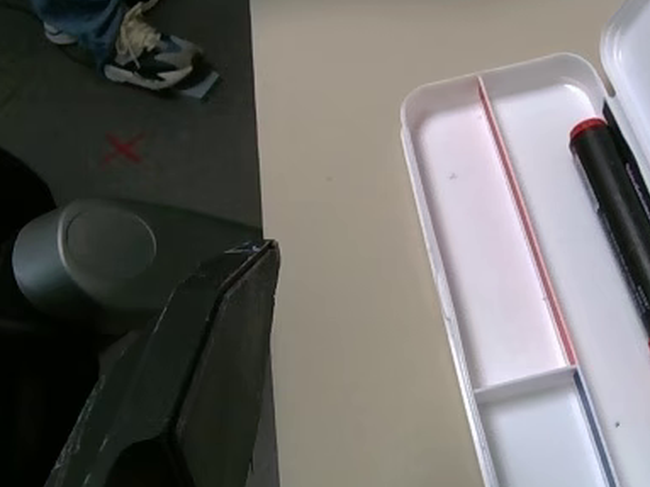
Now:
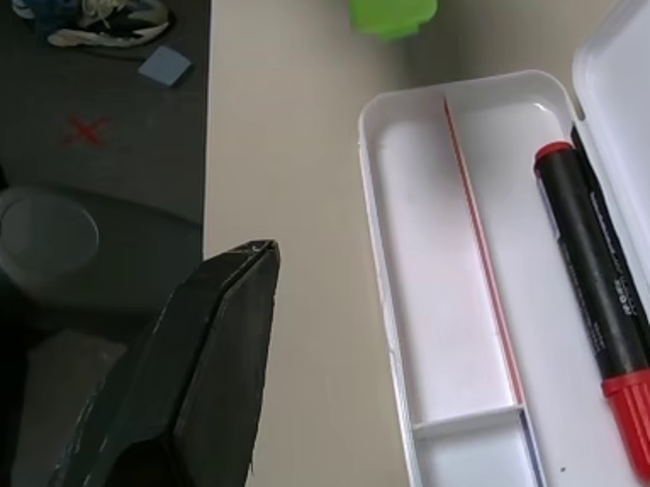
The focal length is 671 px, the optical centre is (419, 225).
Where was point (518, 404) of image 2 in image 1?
[571, 365]
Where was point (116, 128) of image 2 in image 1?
[152, 143]
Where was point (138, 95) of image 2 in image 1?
[171, 111]
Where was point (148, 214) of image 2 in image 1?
[199, 219]
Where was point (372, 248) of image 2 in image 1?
[421, 231]
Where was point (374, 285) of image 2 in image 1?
[426, 265]
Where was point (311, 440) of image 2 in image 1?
[379, 410]
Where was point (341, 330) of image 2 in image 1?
[399, 307]
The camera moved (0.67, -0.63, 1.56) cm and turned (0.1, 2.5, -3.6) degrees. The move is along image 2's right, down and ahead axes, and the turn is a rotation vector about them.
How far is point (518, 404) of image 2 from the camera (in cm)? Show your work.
In image 1: (571, 365)
Lens distortion: small
With the camera's turn undone = (571, 365) rotated by (-0.1, -2.5, 3.6) degrees = (532, 373)
Parallax in y = 373 - 404 = -31 px
Pixels from centre = 373 - 225 = 148 px
Depth = (focal length * move down - pixels from centre * move ahead) / parallax = (671 * (-0.63) - 148 * 1.56) / (-31) = (-422.73 - 230.88) / (-31) = -653.61 / (-31) = 21.1 cm
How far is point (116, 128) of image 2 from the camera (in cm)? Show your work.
In image 1: (152, 143)
Lens distortion: small
With the camera's turn undone = (152, 143) rotated by (-0.1, -2.5, 3.6) degrees = (123, 125)
Parallax in x = 123 - 116 = 7 px, too small to triangulate
Estimated depth: about 120.0 cm
